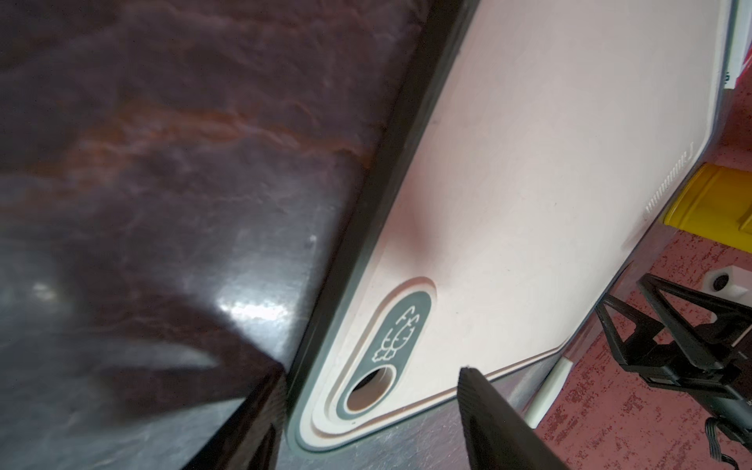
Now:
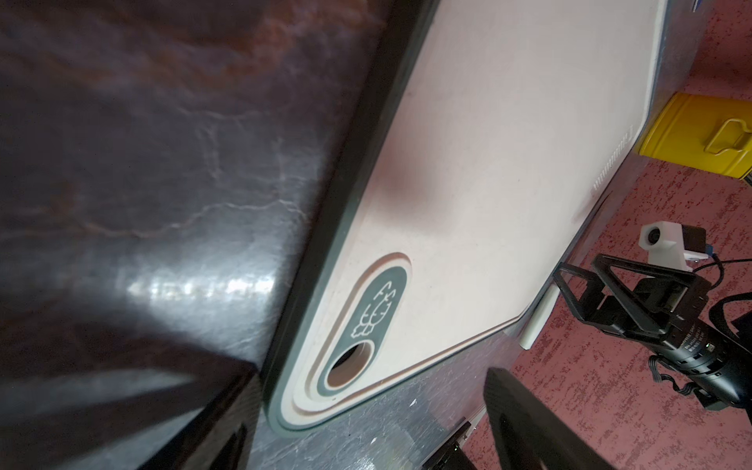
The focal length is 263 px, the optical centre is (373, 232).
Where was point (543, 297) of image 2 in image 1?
[556, 366]
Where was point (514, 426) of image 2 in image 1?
on the gripper
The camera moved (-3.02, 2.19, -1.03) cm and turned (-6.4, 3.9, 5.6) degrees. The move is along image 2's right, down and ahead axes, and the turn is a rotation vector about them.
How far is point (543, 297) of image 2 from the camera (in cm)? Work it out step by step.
Same point in image 1: (556, 366)
Lens distortion: small, but non-square pixels can throw off triangulation
Depth ≈ 49.3 cm
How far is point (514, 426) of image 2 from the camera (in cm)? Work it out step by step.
Same point in image 1: it moves with the camera, so can't triangulate
Depth ≈ 7.8 cm
